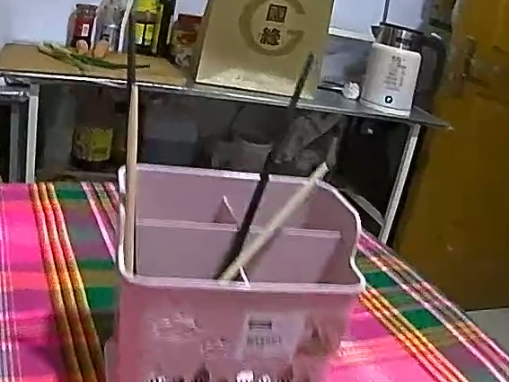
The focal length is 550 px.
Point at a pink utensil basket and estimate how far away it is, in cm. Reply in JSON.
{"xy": [207, 342], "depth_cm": 31.9}
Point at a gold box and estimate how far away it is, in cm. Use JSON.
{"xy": [267, 18], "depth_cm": 117.1}
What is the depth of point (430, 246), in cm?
171.8
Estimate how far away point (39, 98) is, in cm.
115.5
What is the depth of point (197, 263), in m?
0.34
